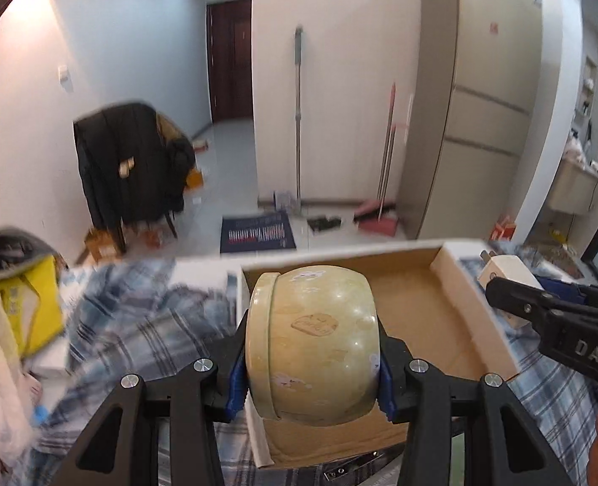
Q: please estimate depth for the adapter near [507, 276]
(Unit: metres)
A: 0.123 metres
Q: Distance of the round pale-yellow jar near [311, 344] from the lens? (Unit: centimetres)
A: 7.7 centimetres
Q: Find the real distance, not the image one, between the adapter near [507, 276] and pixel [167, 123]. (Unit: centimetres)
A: 137.9 centimetres
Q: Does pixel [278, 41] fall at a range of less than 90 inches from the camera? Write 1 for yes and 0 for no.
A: 1
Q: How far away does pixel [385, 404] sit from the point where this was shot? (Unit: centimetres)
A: 6.7 centimetres
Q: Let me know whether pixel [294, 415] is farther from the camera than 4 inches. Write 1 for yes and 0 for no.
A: 0
